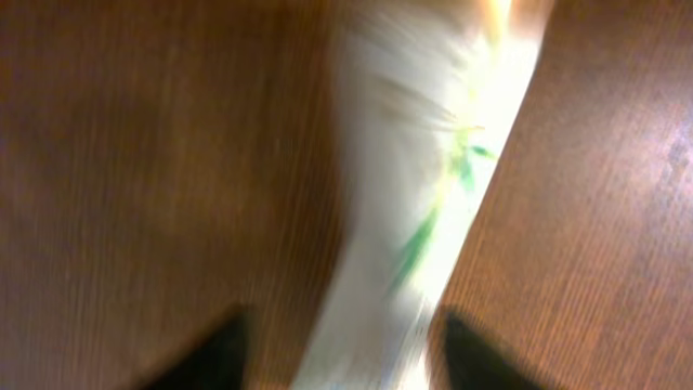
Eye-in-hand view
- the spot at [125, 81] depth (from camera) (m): 0.202
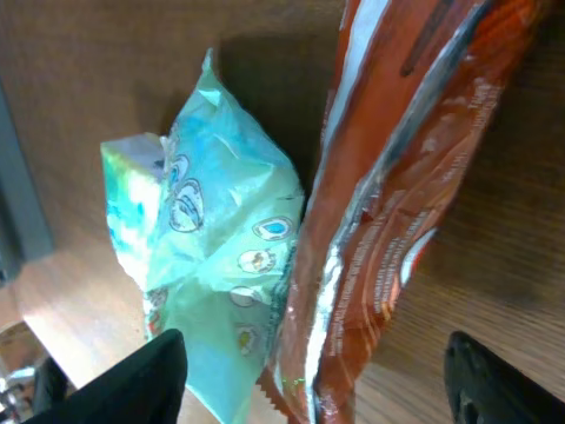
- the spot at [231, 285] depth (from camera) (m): 0.134
